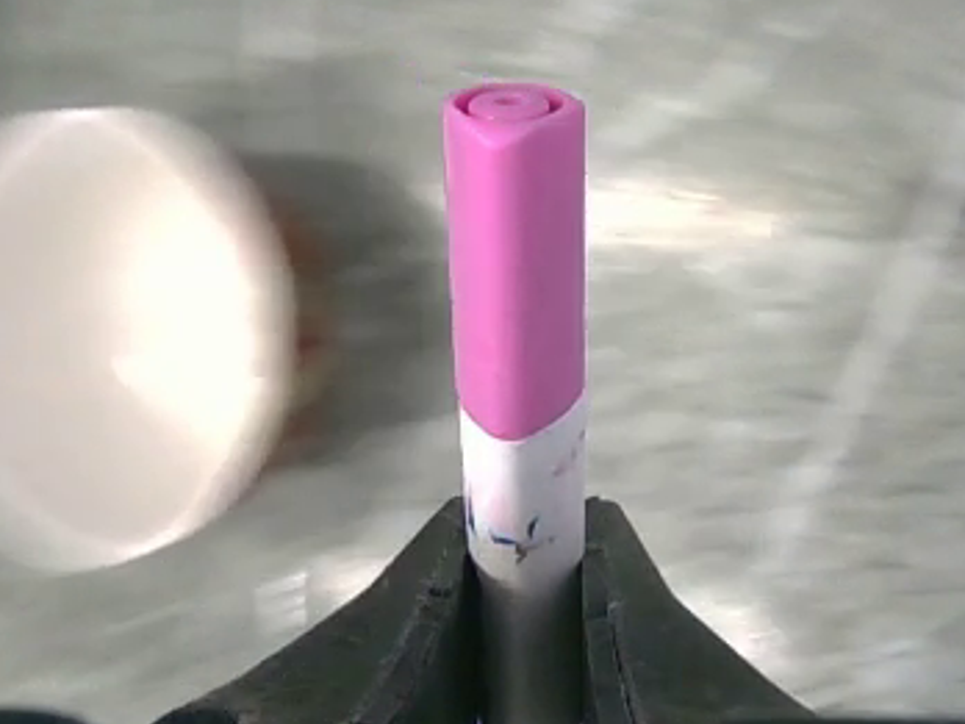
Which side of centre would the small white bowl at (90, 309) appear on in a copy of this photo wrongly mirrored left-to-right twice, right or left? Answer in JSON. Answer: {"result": "left"}
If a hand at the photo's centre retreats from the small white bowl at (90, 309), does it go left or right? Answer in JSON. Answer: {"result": "right"}
